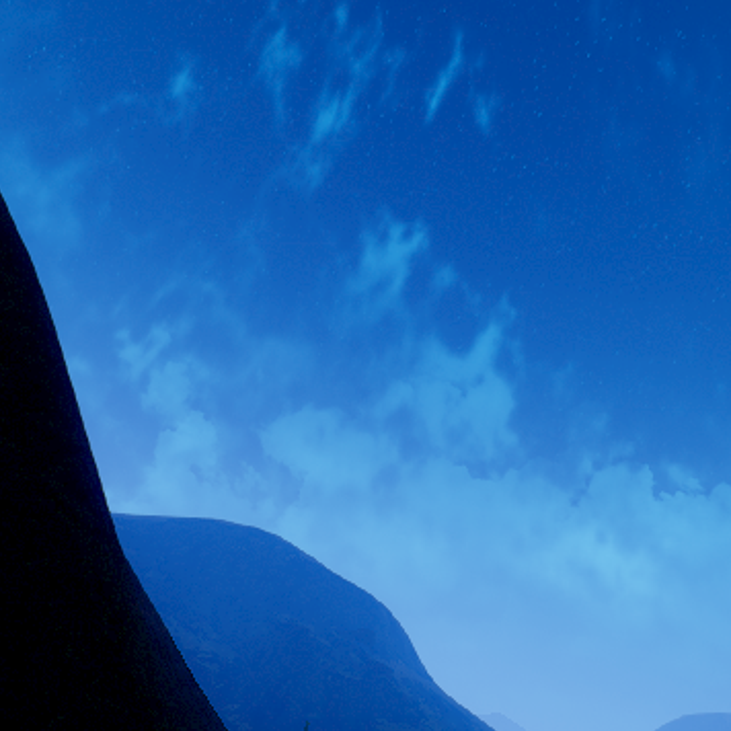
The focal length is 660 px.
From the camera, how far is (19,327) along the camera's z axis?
9.95 metres

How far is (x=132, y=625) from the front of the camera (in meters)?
9.10

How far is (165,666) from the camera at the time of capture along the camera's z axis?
60.3ft

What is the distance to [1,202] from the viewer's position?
1192 cm

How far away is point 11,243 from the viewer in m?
11.3

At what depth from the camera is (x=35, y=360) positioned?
9.72 meters

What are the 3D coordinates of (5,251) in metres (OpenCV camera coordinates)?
(-6.18, -1.92, 11.06)

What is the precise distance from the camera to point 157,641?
1890 cm

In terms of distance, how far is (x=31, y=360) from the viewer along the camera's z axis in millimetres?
9624

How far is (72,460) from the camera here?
888 cm
